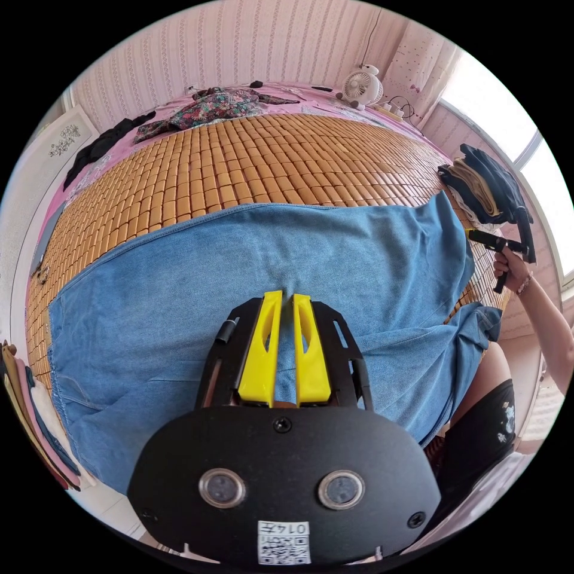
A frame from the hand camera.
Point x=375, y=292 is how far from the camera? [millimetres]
205 mm.
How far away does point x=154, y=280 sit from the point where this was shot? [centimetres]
17.6 cm.
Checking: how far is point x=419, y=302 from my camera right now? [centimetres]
21.0 cm.
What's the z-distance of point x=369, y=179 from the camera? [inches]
11.5 in.
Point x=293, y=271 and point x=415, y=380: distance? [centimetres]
22.2 cm.
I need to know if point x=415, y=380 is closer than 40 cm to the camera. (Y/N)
Y.
